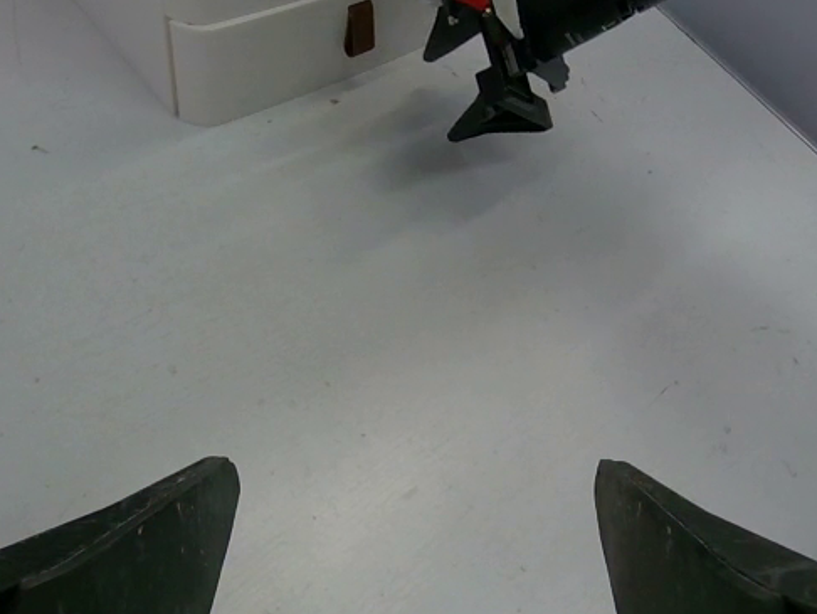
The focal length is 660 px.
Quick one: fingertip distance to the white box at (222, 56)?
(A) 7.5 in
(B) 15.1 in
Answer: B
